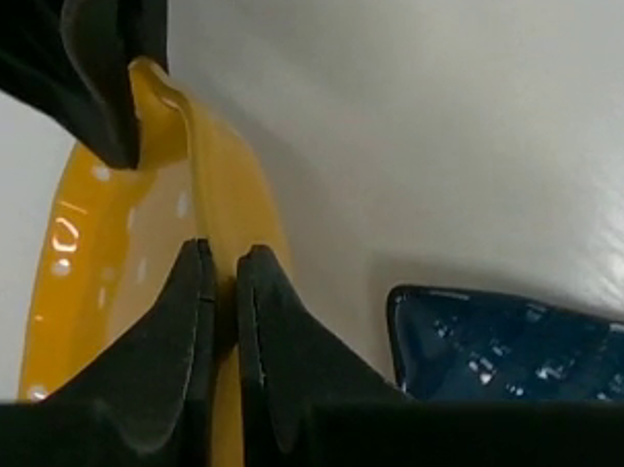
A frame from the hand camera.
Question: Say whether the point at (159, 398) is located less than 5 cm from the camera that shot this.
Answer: no

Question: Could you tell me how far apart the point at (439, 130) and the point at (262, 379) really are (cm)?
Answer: ~21.0 cm

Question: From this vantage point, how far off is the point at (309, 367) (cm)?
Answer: ~9.1 cm

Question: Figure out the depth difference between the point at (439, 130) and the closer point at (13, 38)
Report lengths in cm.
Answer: ~7.3 cm

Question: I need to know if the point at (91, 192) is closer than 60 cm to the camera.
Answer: yes

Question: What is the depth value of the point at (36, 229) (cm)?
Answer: ~32.6 cm

